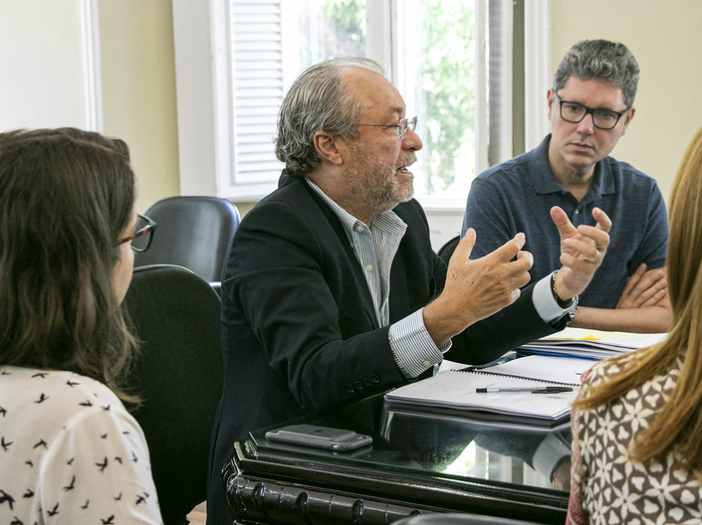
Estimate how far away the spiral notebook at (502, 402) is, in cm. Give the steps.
Edge pixels: (386, 393), (571, 410)
Physical span parallel to the image plane ~ 24.9 cm
Apparent span = sqrt((571 - 386)**2 + (410 - 393)**2) = 186 px
Focal length ~ 1940 px
Depth = focal length * physical span / apparent span = 1940 * 24.9 / 186 = 259.7 cm
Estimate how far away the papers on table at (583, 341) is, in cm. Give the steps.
Edge pixels: (517, 350), (666, 333)
Physical span parallel to the image plane ~ 22.3 cm
Apparent span = sqrt((666 - 517)**2 + (350 - 333)**2) = 150 px
Depth = focal length * physical span / apparent span = 1940 * 22.3 / 150 = 288.4 cm
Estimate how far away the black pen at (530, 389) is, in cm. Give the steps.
Edge pixels: (475, 389), (573, 389)
Physical span parallel to the image plane ~ 13.1 cm
Apparent span = 573 - 475 = 98 px
Depth = focal length * physical span / apparent span = 1940 * 13.1 / 98 = 259.3 cm
